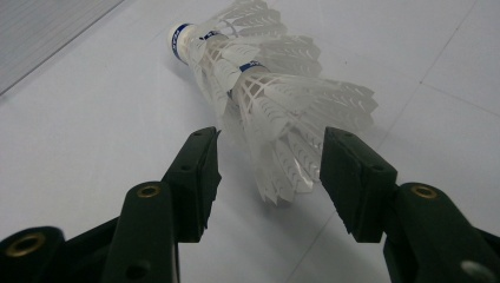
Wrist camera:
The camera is 135 mm above the table.
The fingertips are 31 mm off the table.
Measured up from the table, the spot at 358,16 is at 0 mm.
